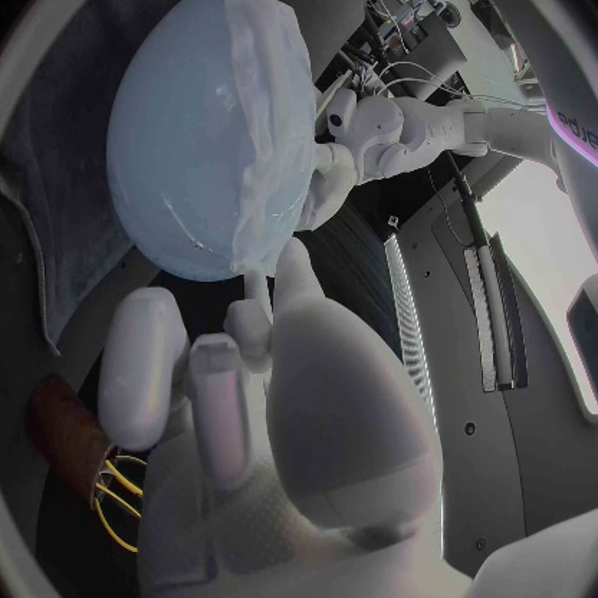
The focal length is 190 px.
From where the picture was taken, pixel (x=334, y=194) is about 26.0 cm away.
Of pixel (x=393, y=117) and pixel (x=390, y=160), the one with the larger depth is pixel (x=390, y=160).
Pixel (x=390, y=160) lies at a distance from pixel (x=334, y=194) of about 10.2 cm.
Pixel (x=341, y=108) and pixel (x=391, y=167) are 10.8 cm apart.
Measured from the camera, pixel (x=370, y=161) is 25.9 cm away.
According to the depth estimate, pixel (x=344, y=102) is 20.6 cm from the camera.
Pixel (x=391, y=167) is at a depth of 25.8 cm.
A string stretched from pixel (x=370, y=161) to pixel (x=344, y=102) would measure 8.3 cm.
